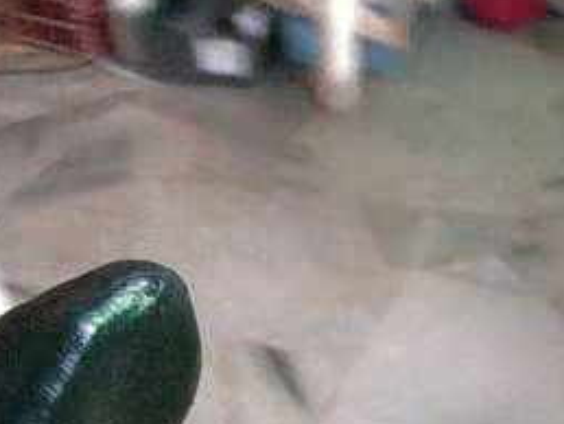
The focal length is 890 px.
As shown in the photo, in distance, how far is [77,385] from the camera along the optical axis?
0.245 ft

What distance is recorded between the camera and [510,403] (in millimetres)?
983

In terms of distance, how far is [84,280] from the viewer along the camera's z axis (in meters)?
0.092

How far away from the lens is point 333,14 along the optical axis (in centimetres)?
139.6

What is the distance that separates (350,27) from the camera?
1.422 meters

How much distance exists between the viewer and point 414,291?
44.74 inches

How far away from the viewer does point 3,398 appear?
71 millimetres

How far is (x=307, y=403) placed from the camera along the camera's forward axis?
1019 millimetres

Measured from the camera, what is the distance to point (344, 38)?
1420mm

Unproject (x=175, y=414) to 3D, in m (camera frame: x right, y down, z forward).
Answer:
(-0.012, 0.022, 0.101)
